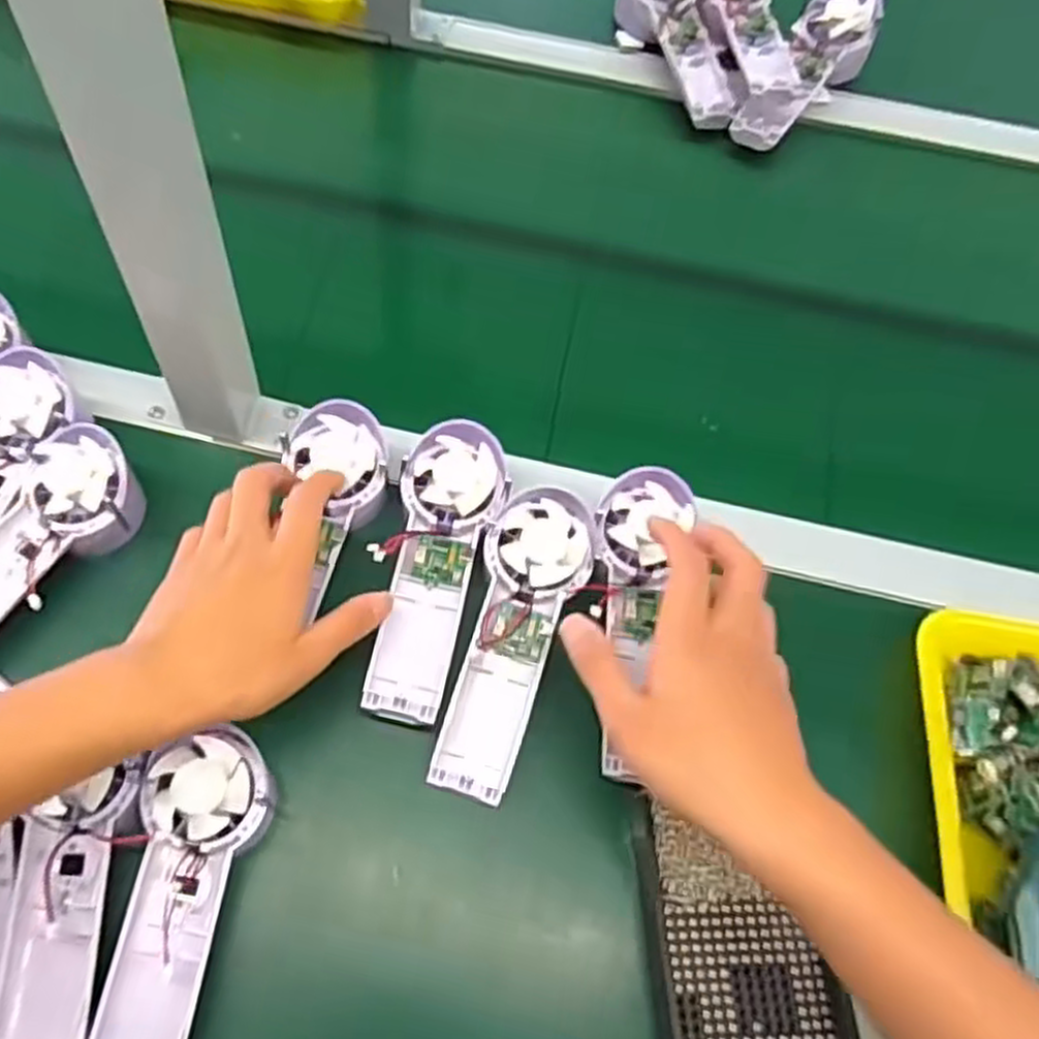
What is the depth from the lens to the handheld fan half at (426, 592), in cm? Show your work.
Edge pixels: (469, 419), (374, 716)
Actual size parallel to the image plane ≈ 18.0 cm
Size in the image = √((469 - 374)² + (716 - 419)²) = 312 px
Focal length ≈ 810 px
Depth = focal length · actual size / size in the image = 810 · 18.0 / 312 = 46.7 cm
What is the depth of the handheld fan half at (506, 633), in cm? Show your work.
Edge pixels: (558, 488), (457, 793)
Actual size parallel to the image plane ≈ 18.1 cm
Size in the image = √((558 - 457)² + (793 - 488)²) = 321 px
Depth = focal length · actual size / size in the image = 810 · 18.1 / 321 = 45.7 cm
